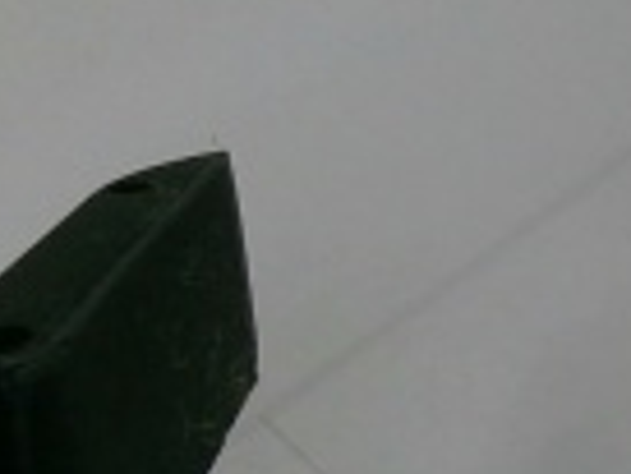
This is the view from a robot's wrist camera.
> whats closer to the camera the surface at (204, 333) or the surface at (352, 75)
the surface at (204, 333)
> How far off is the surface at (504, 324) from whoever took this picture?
0.213 metres
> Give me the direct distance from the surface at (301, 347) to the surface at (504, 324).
0.043 metres
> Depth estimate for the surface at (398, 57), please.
0.278 metres
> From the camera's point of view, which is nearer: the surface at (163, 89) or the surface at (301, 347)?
the surface at (301, 347)
